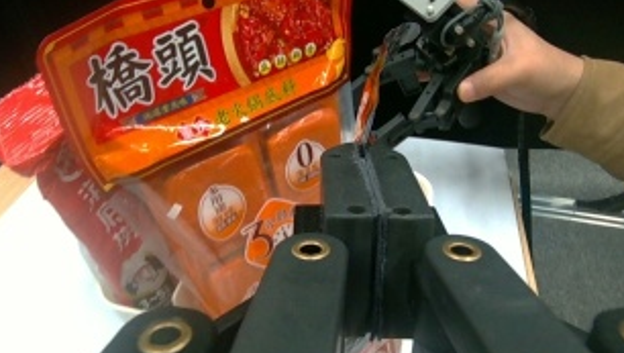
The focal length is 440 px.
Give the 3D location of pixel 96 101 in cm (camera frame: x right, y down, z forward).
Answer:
(-10.6, -3.7, 22.5)

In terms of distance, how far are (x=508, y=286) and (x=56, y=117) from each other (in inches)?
9.18

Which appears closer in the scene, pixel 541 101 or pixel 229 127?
pixel 229 127

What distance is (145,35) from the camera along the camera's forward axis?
228 mm

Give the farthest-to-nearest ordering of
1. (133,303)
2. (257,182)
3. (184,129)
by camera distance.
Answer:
(133,303)
(257,182)
(184,129)

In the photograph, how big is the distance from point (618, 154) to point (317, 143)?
0.29 metres

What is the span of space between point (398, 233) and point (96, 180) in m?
0.20

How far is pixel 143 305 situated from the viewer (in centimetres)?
32.5

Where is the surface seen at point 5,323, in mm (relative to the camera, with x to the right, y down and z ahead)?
(-247, 119, 358)

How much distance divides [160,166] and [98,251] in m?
0.08

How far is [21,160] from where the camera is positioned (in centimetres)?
21.7

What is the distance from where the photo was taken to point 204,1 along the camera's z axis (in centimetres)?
24.0

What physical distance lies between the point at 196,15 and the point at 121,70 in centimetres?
4.9

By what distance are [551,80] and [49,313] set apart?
0.46 meters

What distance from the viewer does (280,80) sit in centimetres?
28.1

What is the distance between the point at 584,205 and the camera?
4.486 ft

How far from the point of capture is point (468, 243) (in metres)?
0.08

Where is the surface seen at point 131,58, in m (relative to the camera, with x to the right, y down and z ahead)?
(-0.090, -0.059, 0.228)

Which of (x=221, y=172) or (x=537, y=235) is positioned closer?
(x=221, y=172)

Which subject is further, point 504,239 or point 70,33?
point 504,239

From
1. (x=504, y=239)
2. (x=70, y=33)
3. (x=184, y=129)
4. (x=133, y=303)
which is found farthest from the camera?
(x=504, y=239)

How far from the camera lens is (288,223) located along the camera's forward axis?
314 millimetres

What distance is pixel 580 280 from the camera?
3.826 ft
